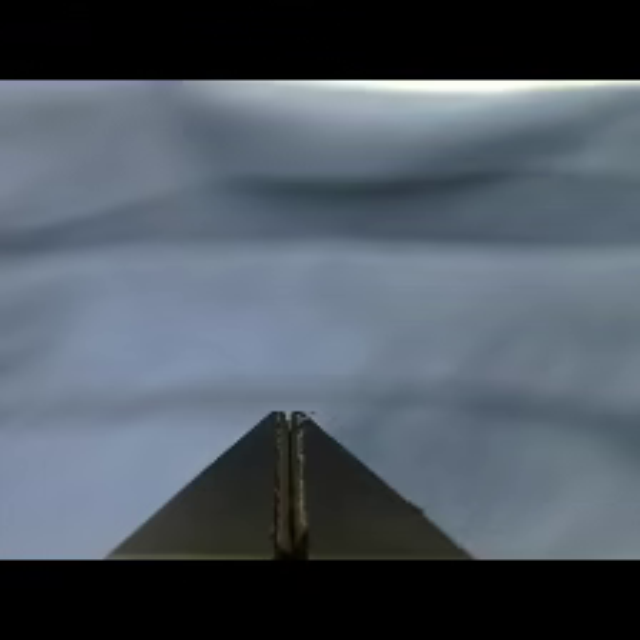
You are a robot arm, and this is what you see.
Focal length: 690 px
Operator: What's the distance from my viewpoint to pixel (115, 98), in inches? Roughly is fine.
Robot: The depth of pixel (115, 98) is 9 inches.
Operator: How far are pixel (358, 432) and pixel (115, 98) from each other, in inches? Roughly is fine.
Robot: A string stretched from pixel (358, 432) to pixel (115, 98) would measure 6 inches.
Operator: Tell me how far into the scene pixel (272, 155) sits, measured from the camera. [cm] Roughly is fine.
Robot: Pixel (272, 155) has a depth from the camera of 25 centimeters.
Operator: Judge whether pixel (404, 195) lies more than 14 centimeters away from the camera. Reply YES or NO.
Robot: YES
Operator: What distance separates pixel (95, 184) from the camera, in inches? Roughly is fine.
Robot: Looking through the camera, pixel (95, 184) is about 9 inches away.
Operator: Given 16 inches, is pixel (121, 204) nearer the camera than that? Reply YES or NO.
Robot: YES
